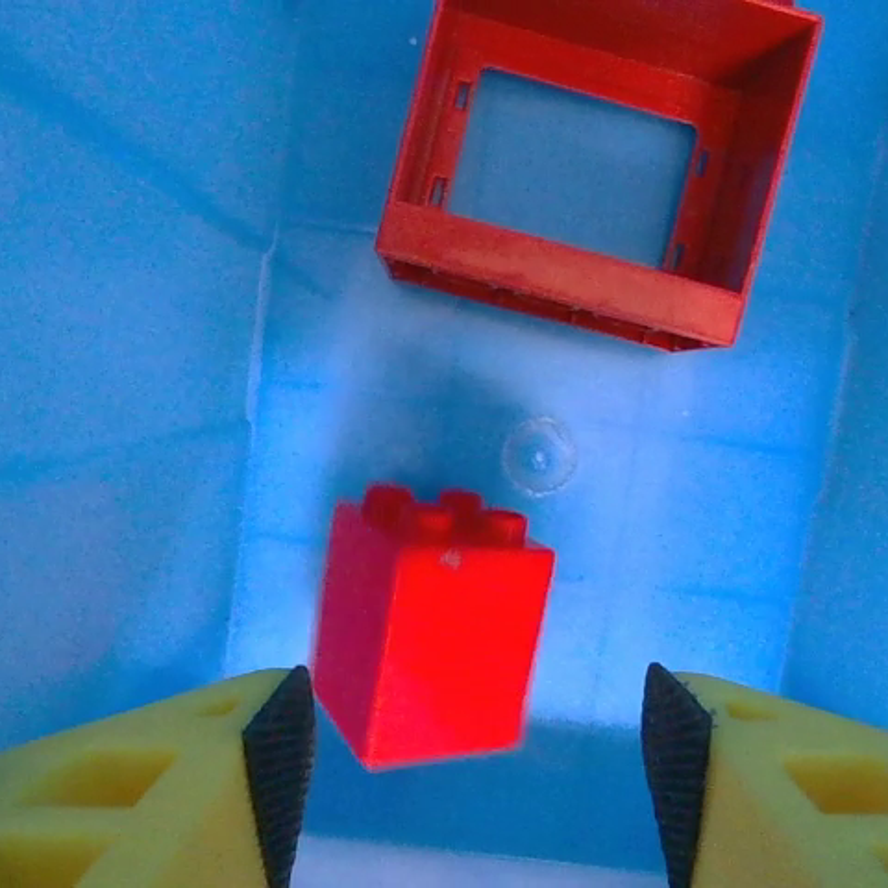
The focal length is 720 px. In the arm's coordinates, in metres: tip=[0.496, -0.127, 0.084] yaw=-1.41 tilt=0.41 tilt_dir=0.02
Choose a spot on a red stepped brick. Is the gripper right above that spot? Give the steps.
Red stepped brick: pixel (435, 591)
Spot straight below the gripper: (470, 637)
Gap right in the picture ≈ -0.006 m
Gap up in the picture ≈ 0.008 m
Picture right, in the arm's axes = (cos(yaw), sin(yaw)) = (cos(-1.41), sin(-1.41)) = (0.160, -0.987)
Picture up, in the arm's axes = (-sin(yaw), cos(yaw)) = (0.987, 0.160)
Move = gap right × picture right + gap up × picture up = -0.006 × (0.160, -0.987) + 0.008 × (0.987, 0.160) = (0.007, 0.007) m
Goal = tip + move = (0.496, -0.127) + (0.007, 0.007) = (0.503, -0.120) m
Length of the move = √(0.007² + 0.007²) = 0.010 m
Lined up (within 0.02 m)? 0.010 < 0.02, so yes
